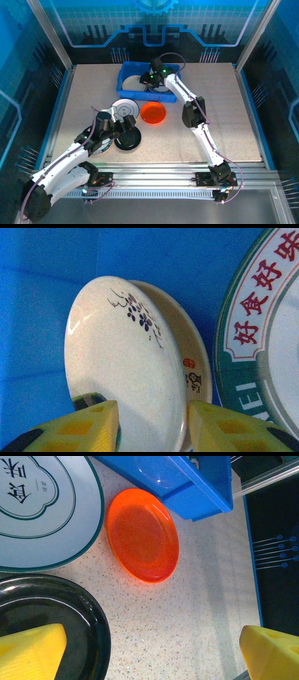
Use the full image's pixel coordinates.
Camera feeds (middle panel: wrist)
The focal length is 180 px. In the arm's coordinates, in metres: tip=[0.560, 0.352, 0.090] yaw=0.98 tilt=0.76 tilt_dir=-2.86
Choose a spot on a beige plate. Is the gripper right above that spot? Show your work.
Beige plate: pixel (187, 340)
Where the gripper would land: (188, 391)
Offset right in the picture ≈ 0.002 m
Offset up in the picture ≈ 0.035 m
Picture right, in the arm's axes = (cos(yaw), sin(yaw)) = (cos(0.98), sin(0.98)) = (0.557, 0.830)
Picture up, in the arm's axes = (-sin(yaw), cos(yaw)) = (-0.830, 0.557)
Move = offset right × picture right + offset up × picture up = 0.002 × (0.557, 0.830) + 0.035 × (-0.830, 0.557) = (-0.028, 0.021) m
Goal = tip + move = (0.560, 0.352) + (-0.028, 0.021) = (0.532, 0.373) m
Distance to move = √((-0.028)² + 0.021²) = 0.035 m
Lined up (within 0.02 m)? 0.035 ≥ 0.02, so no
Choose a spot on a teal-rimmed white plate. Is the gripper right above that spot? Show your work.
Teal-rimmed white plate: pixel (233, 386)
Where the gripper would land: (188, 391)
Offset right in the picture ≈ 0.031 m
Offset up in the picture ≈ 0.009 m
Picture right, in the arm's axes = (cos(yaw), sin(yaw)) = (cos(0.98), sin(0.98)) = (0.557, 0.830)
Picture up, in the arm's axes = (-sin(yaw), cos(yaw)) = (-0.830, 0.557)
Move = offset right × picture right + offset up × picture up = 0.031 × (0.557, 0.830) + 0.009 × (-0.830, 0.557) = (0.010, 0.031) m
Goal = tip + move = (0.560, 0.352) + (0.010, 0.031) = (0.570, 0.383) m
Distance to move = √(0.010² + 0.031²) = 0.033 m
Lined up (within 0.02 m)? 0.033 ≥ 0.02, so no
